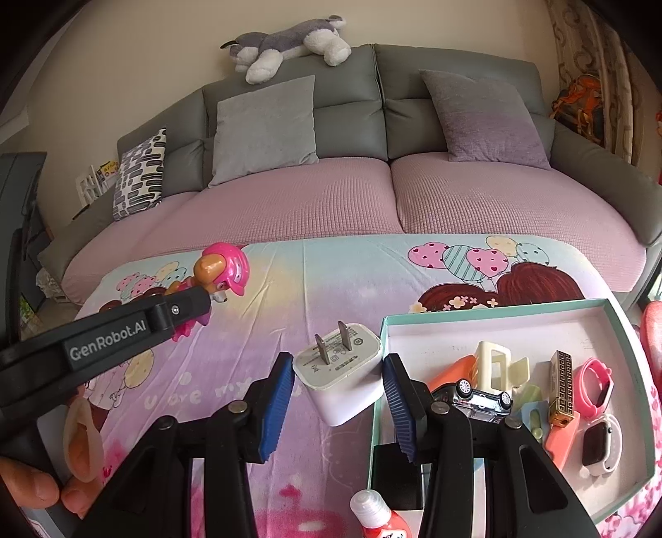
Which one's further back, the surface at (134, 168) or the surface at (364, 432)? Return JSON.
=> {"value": "surface at (134, 168)"}
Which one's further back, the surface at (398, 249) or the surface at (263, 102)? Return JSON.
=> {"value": "surface at (263, 102)"}
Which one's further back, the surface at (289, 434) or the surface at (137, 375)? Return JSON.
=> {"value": "surface at (137, 375)"}
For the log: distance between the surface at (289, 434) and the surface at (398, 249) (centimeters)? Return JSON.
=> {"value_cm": 27.4}
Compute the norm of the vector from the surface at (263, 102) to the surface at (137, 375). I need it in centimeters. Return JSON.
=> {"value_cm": 91.1}
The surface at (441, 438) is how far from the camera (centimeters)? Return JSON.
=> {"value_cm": 6.1}
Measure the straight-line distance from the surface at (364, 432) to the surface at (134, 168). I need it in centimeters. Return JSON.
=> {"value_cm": 131.7}
